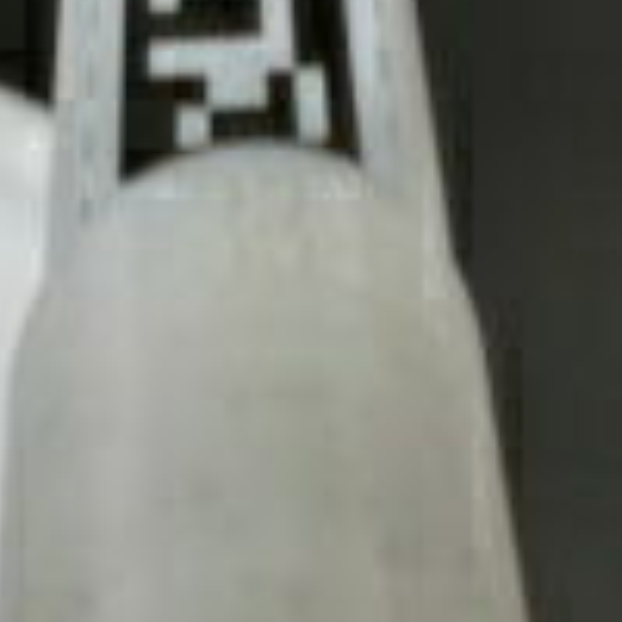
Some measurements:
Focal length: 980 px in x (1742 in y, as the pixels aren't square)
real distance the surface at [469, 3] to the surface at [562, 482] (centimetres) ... 6.0
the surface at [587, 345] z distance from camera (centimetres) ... 21.6
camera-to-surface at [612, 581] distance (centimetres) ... 21.1
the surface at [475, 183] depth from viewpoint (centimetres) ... 21.5
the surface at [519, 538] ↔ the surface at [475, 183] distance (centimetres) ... 4.2
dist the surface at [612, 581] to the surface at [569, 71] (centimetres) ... 6.2
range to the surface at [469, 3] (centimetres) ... 21.9
